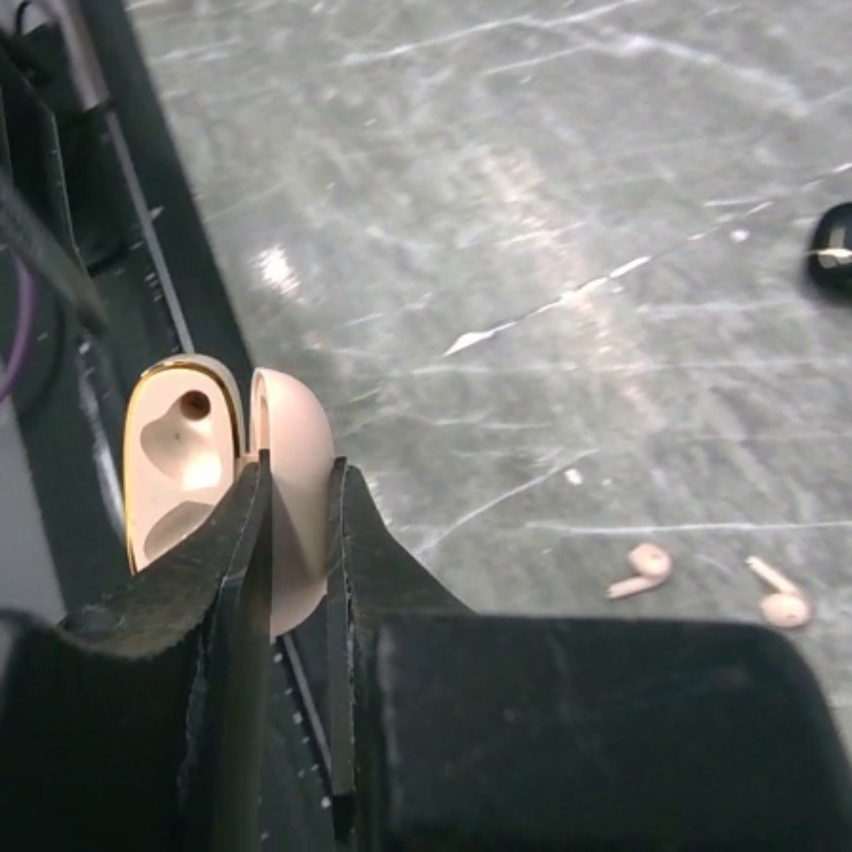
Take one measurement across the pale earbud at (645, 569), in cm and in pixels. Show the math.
Real size ≈ 2.5 cm
Opposite edges: (632, 593), (659, 545)
Size in the image = sqrt((659 - 632)^2 + (593 - 545)^2) = 55 px
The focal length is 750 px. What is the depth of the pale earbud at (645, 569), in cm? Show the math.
Distance from the camera = focal length * real size / size in the image = 750 * 2.5 / 55 = 34.1 cm
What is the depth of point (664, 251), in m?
0.371
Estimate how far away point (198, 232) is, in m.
0.465
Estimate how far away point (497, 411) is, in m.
0.381
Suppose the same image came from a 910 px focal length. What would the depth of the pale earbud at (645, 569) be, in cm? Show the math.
Distance from the camera = focal length * real size / size in the image = 910 * 2.5 / 55 = 41.4 cm
